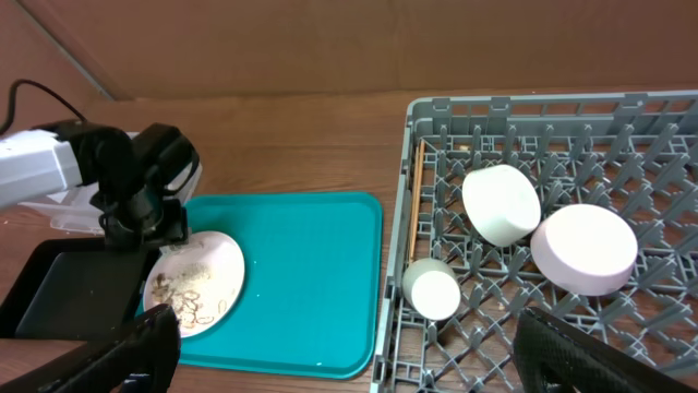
how far away is pixel 578,85 from the camera in this shot
In centimeters, please. Reply in plain English.

Depth: 68.2 centimeters.

how far away is pixel 529,317 from the camera in this shot
In centimeters, please. Reply in plain English.

Depth: 8.9 centimeters.

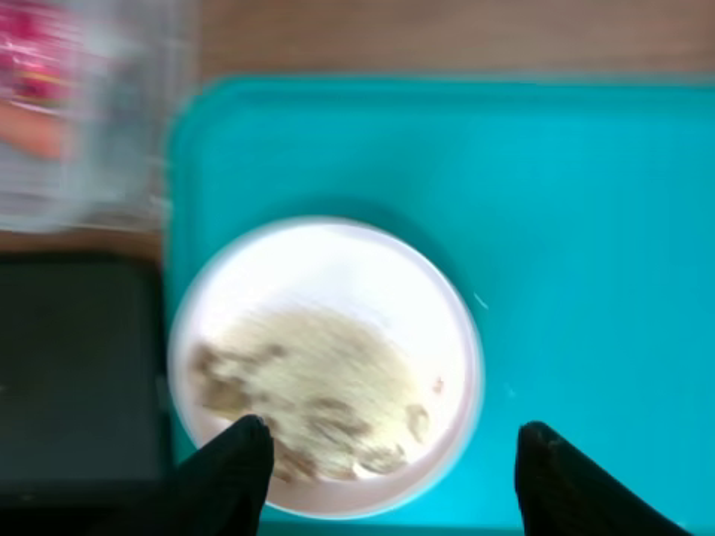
how far away is pixel 696,228 from the camera in this shot
In centimeters, please. Reply in plain English.

Depth: 28.4 centimeters.

how far away is pixel 635,506 from the camera in this shot
In centimeters, please. Reply in plain English.

Depth: 5.9 centimeters.

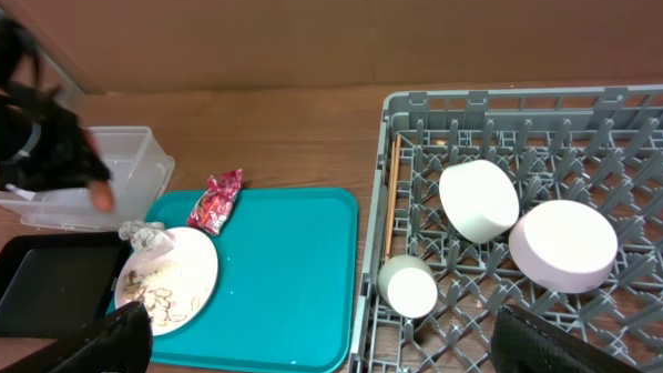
how far away is pixel 69,256 from the camera in this shot
In centimeters, please. Reply in plain English.

Depth: 67.7 centimeters.

how far away is pixel 636,42 from the camera in this shot
In centimeters, please. Reply in plain English.

Depth: 61.3 centimeters.

